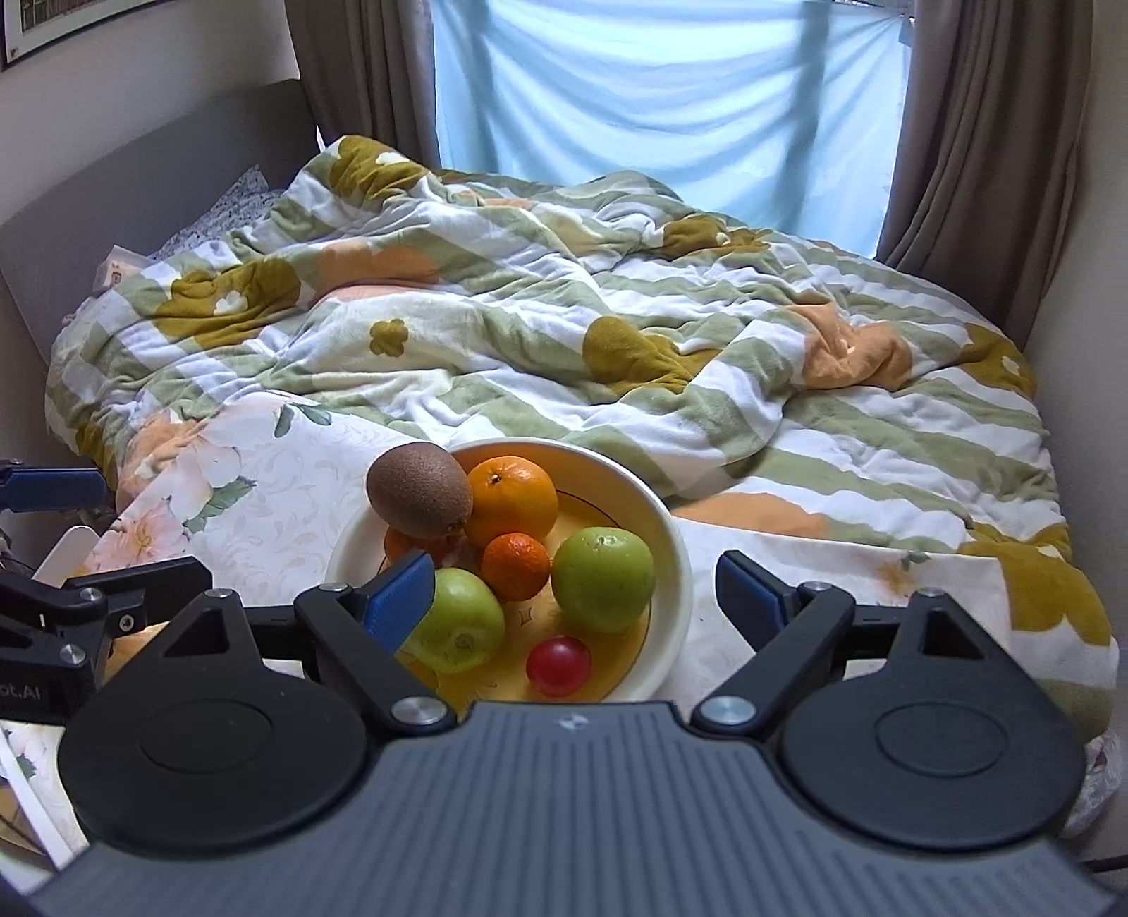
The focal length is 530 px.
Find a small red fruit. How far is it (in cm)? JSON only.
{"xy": [559, 665], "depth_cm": 23.1}
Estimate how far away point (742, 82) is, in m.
1.035
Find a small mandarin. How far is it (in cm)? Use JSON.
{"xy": [515, 566], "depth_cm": 25.1}
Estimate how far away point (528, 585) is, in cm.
25.3
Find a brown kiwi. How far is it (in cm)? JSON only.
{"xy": [420, 491], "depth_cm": 25.3}
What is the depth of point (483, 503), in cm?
27.7
